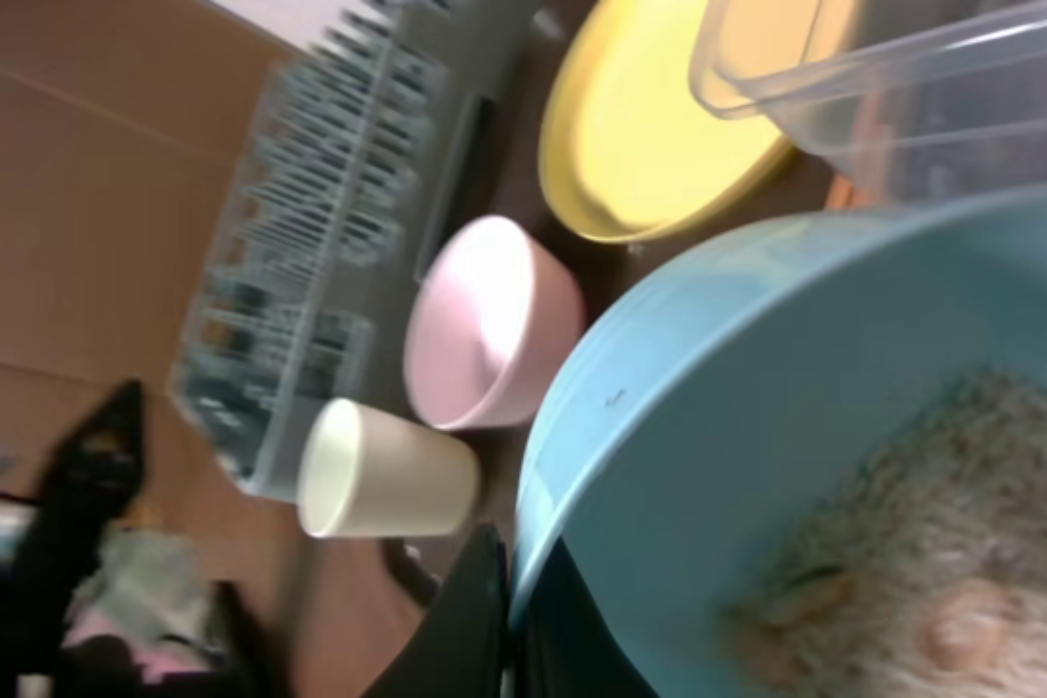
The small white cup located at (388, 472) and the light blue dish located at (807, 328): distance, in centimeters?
~25.3 cm
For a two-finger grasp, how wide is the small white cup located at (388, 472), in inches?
Maybe 2.6 in.
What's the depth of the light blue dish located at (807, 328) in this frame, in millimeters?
Its depth is about 121 mm.
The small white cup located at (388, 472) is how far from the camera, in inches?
About 13.1 in from the camera.
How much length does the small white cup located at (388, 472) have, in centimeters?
It's about 10.2 cm long.
